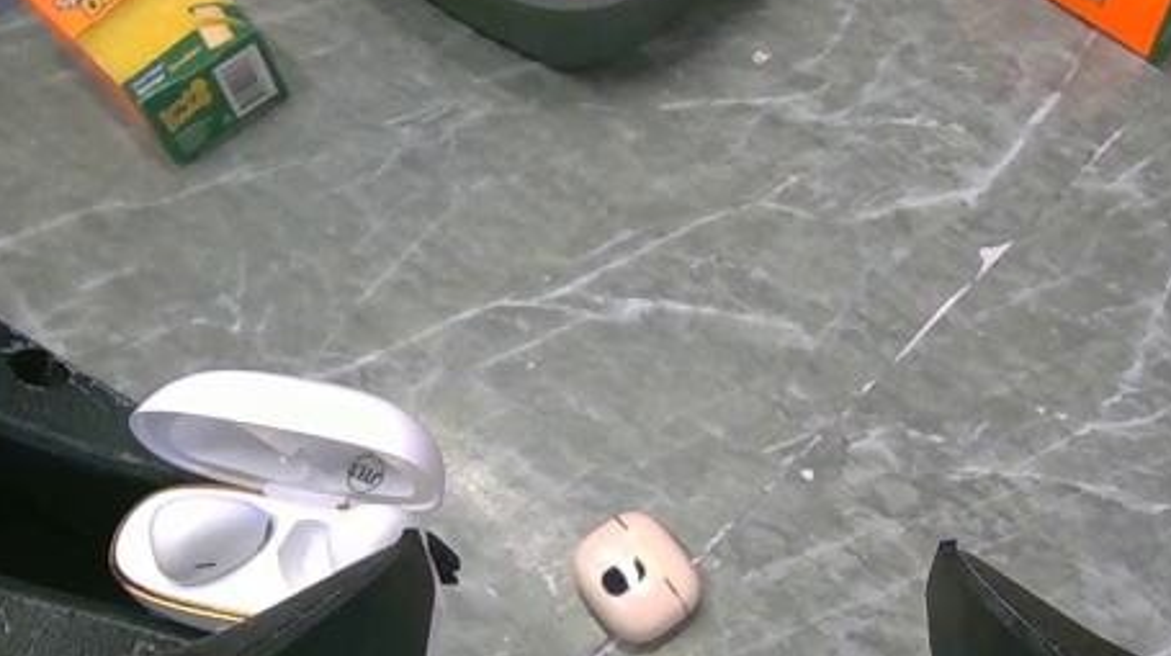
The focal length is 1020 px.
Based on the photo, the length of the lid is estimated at five centimetres.
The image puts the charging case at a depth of seventeen centimetres.
